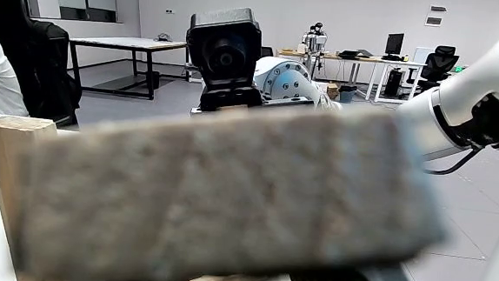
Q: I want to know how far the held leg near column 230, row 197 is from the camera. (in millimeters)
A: From the lens, the held leg near column 230, row 197 is about 51 mm away.
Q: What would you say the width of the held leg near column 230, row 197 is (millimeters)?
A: A grasp on the held leg near column 230, row 197 requires a jaw opening of about 31 mm.
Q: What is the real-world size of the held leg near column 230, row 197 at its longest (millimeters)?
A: In the real world, the longest dimension of the held leg near column 230, row 197 is about 86 mm.
